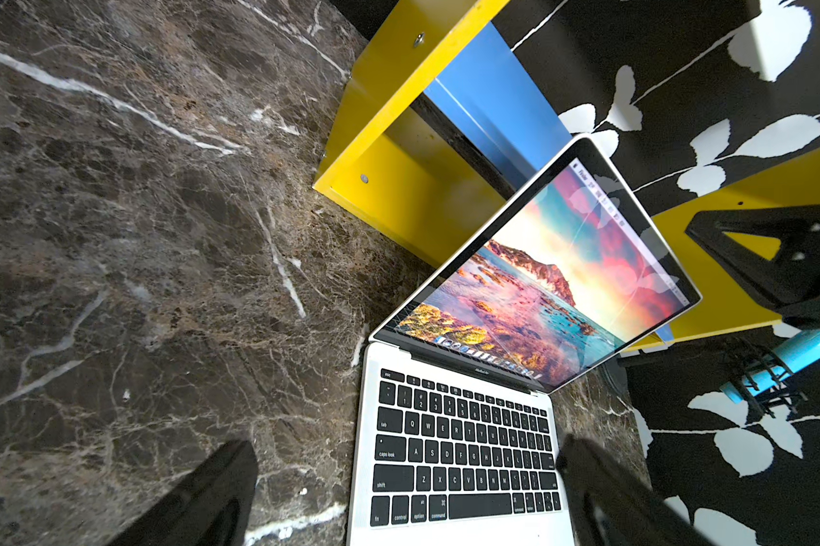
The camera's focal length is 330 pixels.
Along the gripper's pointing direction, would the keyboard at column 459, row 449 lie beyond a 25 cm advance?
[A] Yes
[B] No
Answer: B
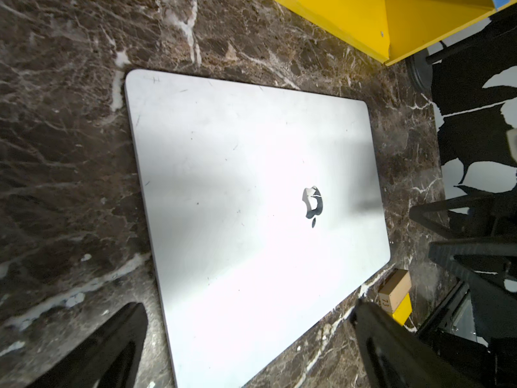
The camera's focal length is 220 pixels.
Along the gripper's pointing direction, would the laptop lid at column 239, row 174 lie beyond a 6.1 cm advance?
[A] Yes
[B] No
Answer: A
